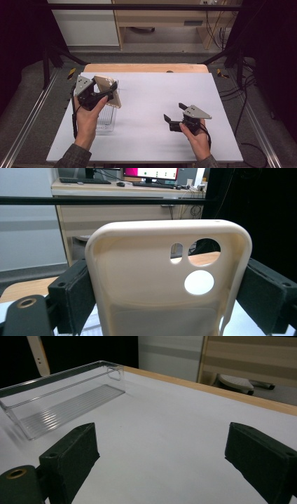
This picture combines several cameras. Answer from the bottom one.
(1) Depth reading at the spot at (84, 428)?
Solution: Approx. 0.084 metres
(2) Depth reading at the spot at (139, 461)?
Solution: Approx. 0.237 metres
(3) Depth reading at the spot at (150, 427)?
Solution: Approx. 0.303 metres
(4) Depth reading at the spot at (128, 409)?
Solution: Approx. 0.356 metres
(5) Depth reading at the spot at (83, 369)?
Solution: Approx. 0.402 metres
